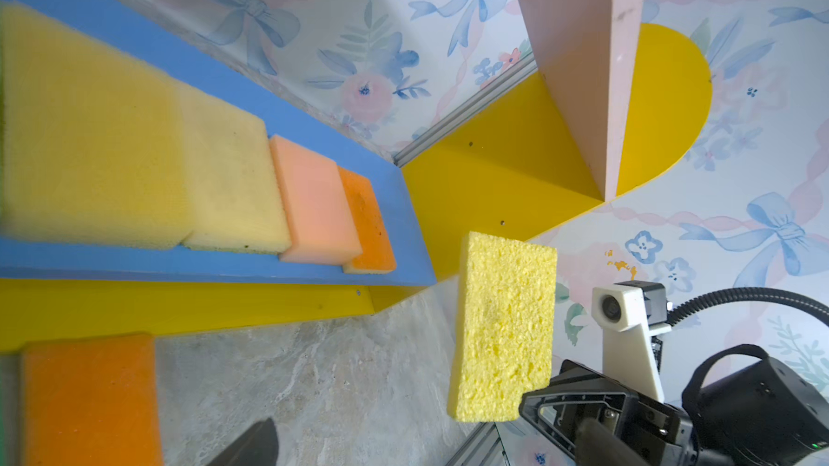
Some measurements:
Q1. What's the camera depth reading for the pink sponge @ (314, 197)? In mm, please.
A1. 278 millimeters.

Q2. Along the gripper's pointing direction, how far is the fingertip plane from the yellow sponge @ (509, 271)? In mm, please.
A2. 139 millimeters.

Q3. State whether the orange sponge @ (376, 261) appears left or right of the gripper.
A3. Left.

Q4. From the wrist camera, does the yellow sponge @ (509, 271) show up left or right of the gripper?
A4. Right.

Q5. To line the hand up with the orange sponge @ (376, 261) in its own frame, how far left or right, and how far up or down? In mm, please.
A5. 50 millimeters to the left, 65 millimeters down.

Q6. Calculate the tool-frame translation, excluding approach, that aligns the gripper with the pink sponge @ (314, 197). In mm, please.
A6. 96 millimeters to the left, 9 millimeters up.

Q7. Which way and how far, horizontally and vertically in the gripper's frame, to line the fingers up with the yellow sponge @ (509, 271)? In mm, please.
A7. 64 millimeters to the right, 23 millimeters down.

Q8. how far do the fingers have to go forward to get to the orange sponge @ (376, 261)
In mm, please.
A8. 239 millimeters.

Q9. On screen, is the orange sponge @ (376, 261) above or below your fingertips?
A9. Above.

